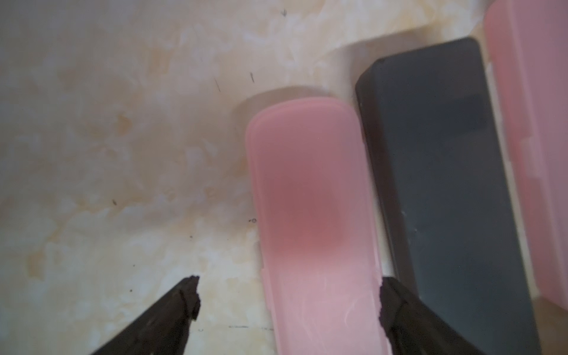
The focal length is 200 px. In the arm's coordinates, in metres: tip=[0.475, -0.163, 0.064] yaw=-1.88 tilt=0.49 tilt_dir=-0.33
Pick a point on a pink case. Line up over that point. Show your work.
Pink case: pixel (322, 276)
Going straight down, the gripper lands at: (286, 252)
Offset right in the image ~ 0.026 m
Offset up in the image ~ -0.017 m
Image right, in the arm's axes = (cos(yaw), sin(yaw)) = (cos(-1.88), sin(-1.88)) = (-0.304, -0.953)
Image up, in the arm's axes = (-sin(yaw), cos(yaw)) = (0.953, -0.304)
Move = offset right * image right + offset up * image up = 0.026 * (-0.304, -0.953) + (-0.017) * (0.953, -0.304) = (-0.024, -0.020) m
Goal = tip + move = (0.475, -0.163) + (-0.024, -0.020) = (0.451, -0.183) m
Length of the move = sqrt((-0.024)**2 + (-0.020)**2) = 0.031 m
Lined up already (within 0.02 m)? 0.031 >= 0.02, so no
